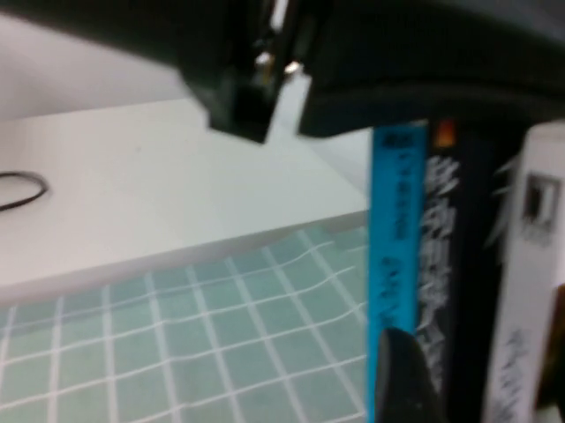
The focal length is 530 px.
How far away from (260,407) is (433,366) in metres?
0.243

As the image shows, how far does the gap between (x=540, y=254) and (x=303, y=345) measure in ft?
1.026

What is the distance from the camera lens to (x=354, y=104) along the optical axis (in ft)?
0.337

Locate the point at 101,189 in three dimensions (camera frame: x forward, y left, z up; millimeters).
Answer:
(687, 222, 36)

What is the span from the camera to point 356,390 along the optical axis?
1.205ft

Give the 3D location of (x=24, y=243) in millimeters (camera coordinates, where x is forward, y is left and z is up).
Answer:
(569, 266, -28)

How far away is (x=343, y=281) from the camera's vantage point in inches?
18.85

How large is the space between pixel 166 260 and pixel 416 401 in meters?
0.487

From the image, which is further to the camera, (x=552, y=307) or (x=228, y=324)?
(x=228, y=324)

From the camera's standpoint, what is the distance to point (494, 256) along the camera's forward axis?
0.124 meters

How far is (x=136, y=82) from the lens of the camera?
107.2 cm

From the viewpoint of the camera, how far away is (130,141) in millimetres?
840

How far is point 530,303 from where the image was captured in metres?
0.118

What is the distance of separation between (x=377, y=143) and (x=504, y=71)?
1.70 inches

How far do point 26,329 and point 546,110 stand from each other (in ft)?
1.450

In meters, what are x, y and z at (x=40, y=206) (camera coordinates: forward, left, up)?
(0.646, 0.283, 0.013)

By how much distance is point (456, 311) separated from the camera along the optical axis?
0.128 meters

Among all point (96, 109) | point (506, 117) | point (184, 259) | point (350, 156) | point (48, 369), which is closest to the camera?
point (506, 117)

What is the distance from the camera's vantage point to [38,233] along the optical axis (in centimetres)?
59.1

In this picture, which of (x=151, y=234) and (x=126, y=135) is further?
(x=126, y=135)

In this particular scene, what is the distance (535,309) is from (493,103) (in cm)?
4.7

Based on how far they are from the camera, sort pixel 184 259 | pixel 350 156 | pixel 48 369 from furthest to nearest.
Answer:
pixel 350 156
pixel 184 259
pixel 48 369
